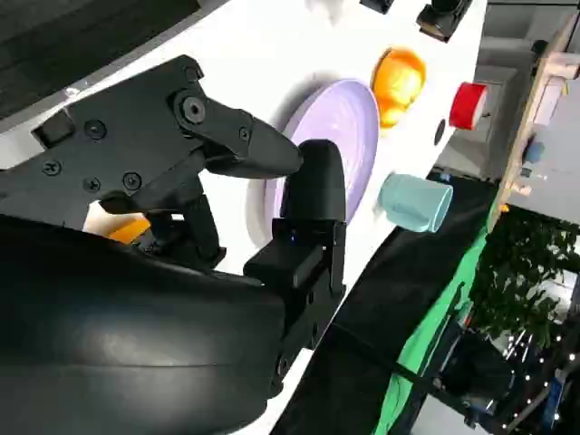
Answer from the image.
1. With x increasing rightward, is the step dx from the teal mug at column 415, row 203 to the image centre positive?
no
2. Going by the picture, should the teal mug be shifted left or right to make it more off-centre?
right
